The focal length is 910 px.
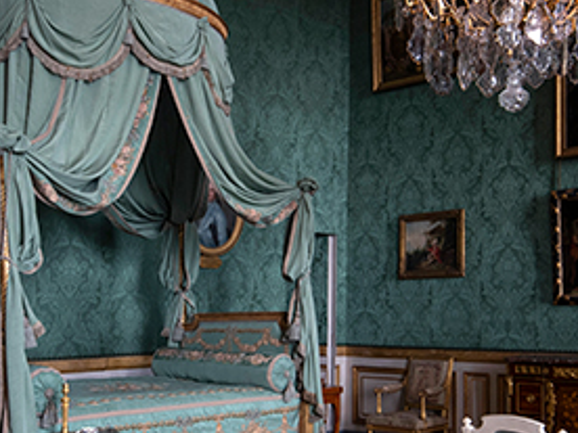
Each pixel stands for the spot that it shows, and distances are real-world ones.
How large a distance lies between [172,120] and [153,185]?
0.61 metres

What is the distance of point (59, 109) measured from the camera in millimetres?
5197

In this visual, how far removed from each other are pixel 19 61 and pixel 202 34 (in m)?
1.18

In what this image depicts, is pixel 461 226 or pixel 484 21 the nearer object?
pixel 484 21

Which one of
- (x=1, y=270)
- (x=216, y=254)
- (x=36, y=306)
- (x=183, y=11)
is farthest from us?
(x=216, y=254)

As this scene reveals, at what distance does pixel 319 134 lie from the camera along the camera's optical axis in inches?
395

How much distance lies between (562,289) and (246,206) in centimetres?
365

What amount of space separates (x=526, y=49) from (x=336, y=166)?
5.31 meters

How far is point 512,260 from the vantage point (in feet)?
28.9

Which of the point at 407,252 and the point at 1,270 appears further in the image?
the point at 407,252

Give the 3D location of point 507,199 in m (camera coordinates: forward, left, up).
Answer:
(8.88, -2.14, 0.17)

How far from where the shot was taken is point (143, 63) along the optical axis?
5501mm

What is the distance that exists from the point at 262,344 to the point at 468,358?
3127 millimetres

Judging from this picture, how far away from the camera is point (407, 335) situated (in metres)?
9.66

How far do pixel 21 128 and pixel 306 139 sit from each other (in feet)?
16.6

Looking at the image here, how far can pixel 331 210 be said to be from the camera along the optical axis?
1018cm

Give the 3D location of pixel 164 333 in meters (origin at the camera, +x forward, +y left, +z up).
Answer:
(7.57, 1.02, -0.96)

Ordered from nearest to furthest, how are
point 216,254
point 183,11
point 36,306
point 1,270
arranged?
point 1,270 → point 183,11 → point 36,306 → point 216,254

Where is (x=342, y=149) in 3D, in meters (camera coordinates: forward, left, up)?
(10.34, -0.61, 0.77)

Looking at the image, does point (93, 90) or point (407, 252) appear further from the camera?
point (407, 252)

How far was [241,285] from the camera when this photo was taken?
29.9 feet

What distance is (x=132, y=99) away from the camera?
5478mm

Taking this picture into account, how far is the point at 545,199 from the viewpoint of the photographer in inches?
337
